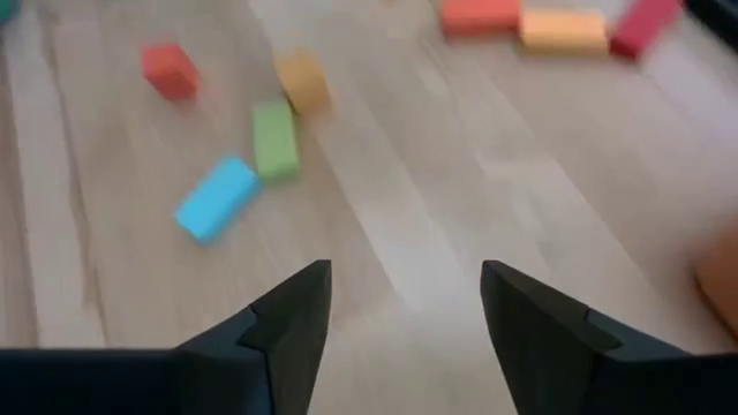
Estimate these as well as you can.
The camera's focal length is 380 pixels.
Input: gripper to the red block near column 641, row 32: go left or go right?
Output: right
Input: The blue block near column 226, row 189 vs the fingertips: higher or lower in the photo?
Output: higher
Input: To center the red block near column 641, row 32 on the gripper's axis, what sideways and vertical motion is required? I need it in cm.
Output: 18.5 cm right / 8.1 cm up
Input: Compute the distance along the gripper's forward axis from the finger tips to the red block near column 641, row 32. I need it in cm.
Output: 20.1 cm
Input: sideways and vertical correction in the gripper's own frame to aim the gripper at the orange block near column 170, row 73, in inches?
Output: 6.7 in left / 2.1 in up
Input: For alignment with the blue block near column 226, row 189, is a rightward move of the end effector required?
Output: no
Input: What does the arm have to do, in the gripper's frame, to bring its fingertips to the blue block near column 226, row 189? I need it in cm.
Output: 11.2 cm left / 2.4 cm down / 15.7 cm forward
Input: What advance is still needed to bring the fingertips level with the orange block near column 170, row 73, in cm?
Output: 21.8 cm
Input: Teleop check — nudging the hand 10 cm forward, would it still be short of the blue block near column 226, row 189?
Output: yes
